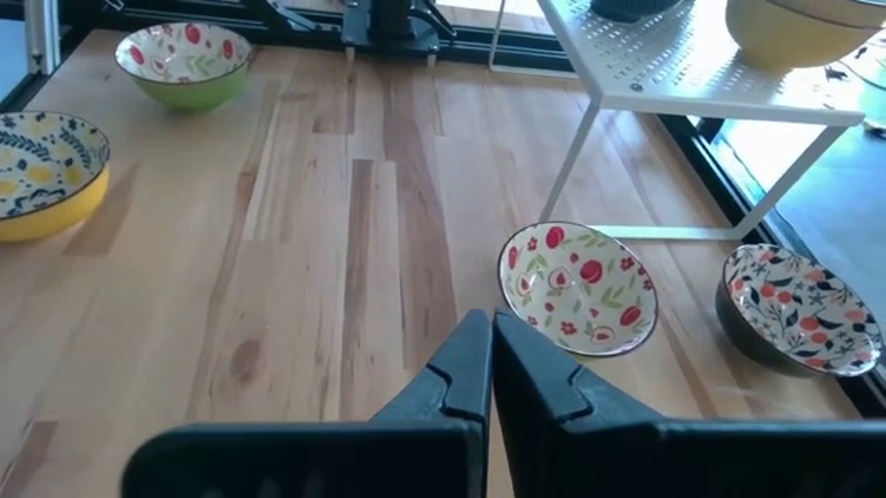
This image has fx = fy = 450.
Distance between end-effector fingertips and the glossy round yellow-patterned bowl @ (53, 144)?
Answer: 43.5 centimetres.
